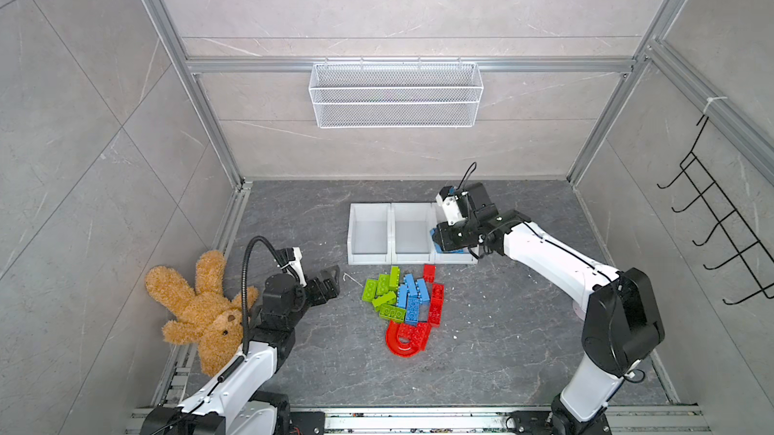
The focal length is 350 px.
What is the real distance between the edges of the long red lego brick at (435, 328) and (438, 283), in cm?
11.7
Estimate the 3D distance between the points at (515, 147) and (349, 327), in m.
0.778
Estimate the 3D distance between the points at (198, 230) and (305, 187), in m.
0.350
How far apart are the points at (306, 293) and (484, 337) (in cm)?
45.6
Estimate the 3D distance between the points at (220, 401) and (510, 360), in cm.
64.9
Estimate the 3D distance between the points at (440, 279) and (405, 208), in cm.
23.3
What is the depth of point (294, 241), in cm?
106.7
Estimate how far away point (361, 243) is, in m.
1.069
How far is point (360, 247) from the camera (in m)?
1.064
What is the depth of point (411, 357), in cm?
84.9
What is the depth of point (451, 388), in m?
0.808
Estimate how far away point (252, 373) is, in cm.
54.5
